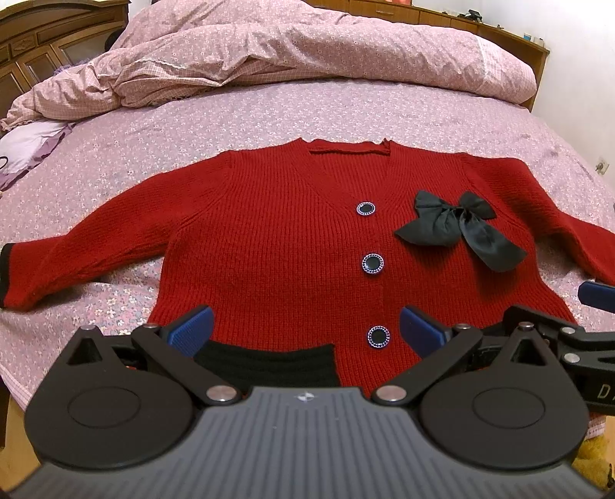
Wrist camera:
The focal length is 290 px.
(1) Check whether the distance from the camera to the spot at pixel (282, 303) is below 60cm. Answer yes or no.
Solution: Yes.
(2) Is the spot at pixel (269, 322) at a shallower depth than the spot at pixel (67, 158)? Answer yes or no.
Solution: Yes.
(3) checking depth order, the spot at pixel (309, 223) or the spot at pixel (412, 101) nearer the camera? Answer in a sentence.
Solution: The spot at pixel (309, 223) is nearer the lens.
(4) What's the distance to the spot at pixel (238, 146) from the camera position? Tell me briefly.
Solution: Depth: 45.7cm.
